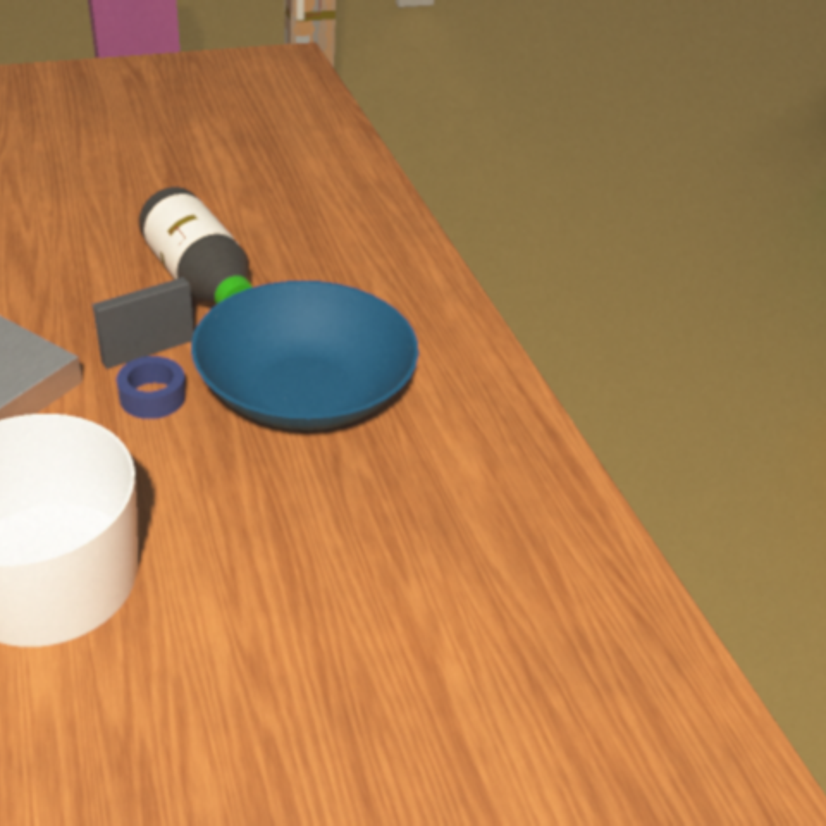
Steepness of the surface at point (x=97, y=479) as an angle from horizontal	86 degrees
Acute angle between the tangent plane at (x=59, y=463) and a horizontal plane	86 degrees
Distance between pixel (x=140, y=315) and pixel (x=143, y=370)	4.1 centimetres
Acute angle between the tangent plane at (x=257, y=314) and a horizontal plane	54 degrees
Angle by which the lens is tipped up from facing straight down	49 degrees
